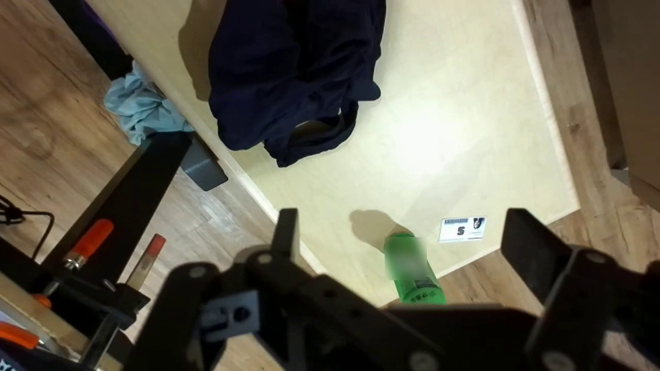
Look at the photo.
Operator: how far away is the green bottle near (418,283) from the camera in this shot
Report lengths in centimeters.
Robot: Roughly 58.9 cm.
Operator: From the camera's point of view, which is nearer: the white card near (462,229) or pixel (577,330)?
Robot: That would be pixel (577,330).
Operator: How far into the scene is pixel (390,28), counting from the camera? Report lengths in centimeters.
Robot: Roughly 52.7 cm.
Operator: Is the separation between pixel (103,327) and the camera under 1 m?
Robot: yes
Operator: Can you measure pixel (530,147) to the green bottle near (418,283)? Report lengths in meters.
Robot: They're about 0.307 m apart.
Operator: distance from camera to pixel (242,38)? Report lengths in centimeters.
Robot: Estimated at 42.3 cm.
